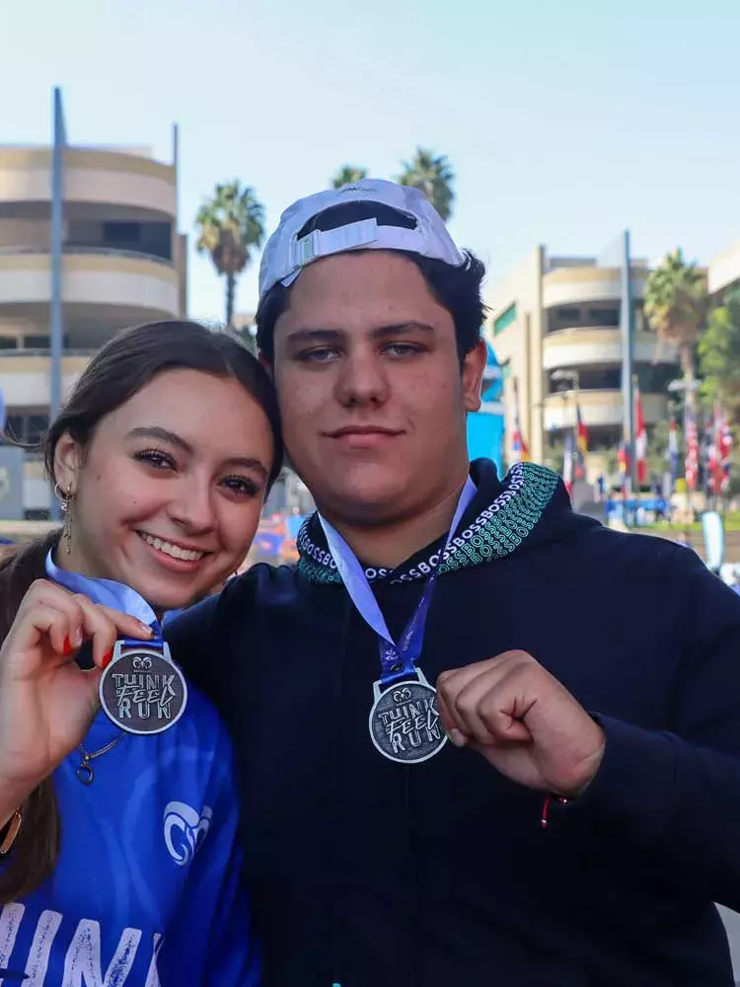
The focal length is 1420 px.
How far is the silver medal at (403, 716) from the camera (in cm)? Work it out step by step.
Endpoints: (393, 678), (415, 764)
Physical size ≈ 14.1 cm
Size in the image = √((415 - 393)² + (764 - 678)²) = 89 px
Distance = focal length × physical size / size in the image = 1420 × 14.1 / 89 = 225.0 cm
